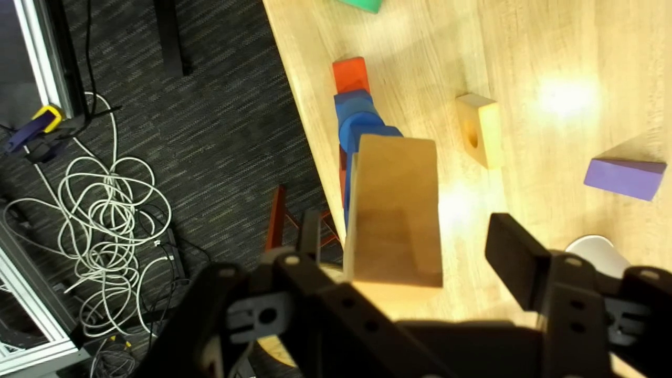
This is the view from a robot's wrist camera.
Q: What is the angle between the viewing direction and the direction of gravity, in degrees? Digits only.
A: 22
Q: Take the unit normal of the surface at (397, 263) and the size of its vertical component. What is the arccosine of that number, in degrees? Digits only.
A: 49
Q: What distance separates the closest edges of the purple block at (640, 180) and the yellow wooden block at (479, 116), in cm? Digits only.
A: 16.3
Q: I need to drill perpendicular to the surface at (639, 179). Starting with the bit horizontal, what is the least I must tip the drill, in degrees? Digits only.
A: 59
